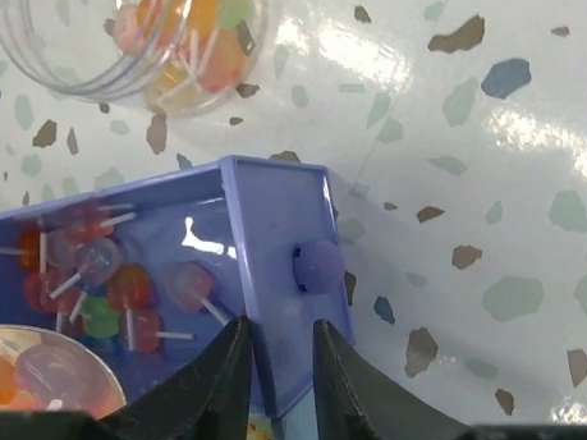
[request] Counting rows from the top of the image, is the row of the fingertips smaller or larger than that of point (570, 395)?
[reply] smaller
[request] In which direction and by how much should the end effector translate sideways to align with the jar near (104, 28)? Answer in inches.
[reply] 3.4 in to the left
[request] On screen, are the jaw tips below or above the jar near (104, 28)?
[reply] below
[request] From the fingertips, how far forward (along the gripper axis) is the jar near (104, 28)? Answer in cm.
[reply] 15.9 cm
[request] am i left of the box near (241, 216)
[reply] no
